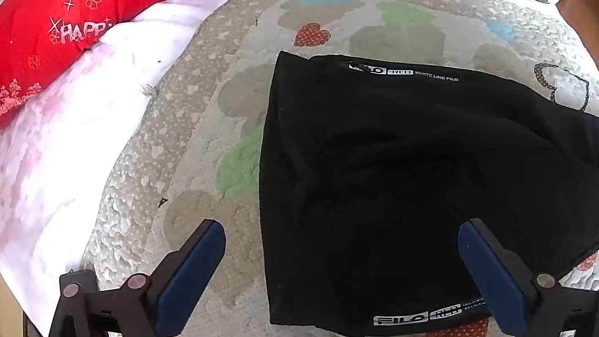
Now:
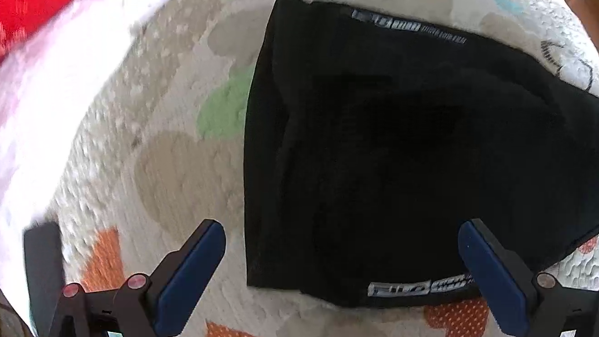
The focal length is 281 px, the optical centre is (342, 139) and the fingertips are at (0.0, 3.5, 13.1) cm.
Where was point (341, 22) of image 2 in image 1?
[339, 75]
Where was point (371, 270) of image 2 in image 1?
[379, 301]
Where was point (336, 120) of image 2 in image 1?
[340, 173]
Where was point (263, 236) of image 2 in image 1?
[282, 282]
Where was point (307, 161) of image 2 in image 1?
[316, 213]
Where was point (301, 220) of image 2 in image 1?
[313, 265]
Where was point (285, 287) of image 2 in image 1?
[303, 322]
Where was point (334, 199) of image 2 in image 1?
[342, 244]
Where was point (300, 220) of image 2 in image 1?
[313, 265]
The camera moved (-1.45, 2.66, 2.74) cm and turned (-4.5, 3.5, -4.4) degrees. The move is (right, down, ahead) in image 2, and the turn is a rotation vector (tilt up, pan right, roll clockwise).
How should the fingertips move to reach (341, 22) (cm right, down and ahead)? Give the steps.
In image 1: (339, 75)
Lens distortion: too large to triangulate
Estimated depth ≈ 26.9 cm
Right of the camera ≈ -0.1 cm
Down from the camera ≈ -11.9 cm
Offset = (right, down, depth) - fingertips = (-0.1, -11.9, 26.9) - (0.0, 3.5, 13.1) = (-0.1, -15.4, 13.8) cm
Between the fingers? no
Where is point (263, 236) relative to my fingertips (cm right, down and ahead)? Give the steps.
In image 1: (282, 282)
Lens distortion: too large to triangulate
Estimated depth ≈ 16.4 cm
Right of the camera ≈ -5.0 cm
Down from the camera ≈ 6.1 cm
Offset = (right, down, depth) - fingertips = (-5.0, 6.1, 16.4) - (0.0, 3.5, 13.1) = (-5.0, 2.6, 3.3) cm
Between the fingers? no
